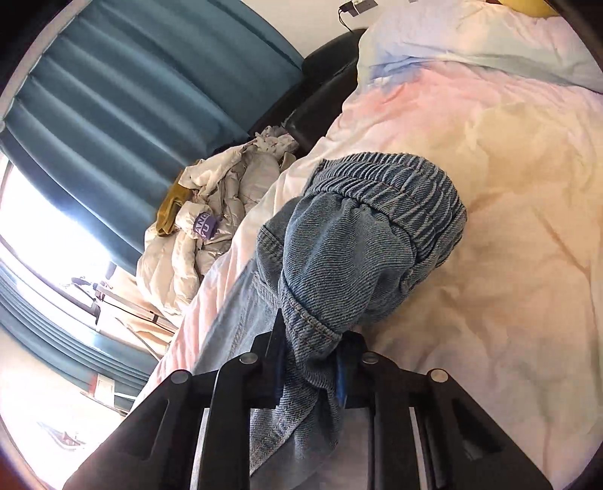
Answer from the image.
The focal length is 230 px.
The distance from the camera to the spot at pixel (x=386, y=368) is 6.9 cm.
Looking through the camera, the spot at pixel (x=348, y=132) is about 34.0 cm away.
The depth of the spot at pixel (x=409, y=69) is 34.4 cm.
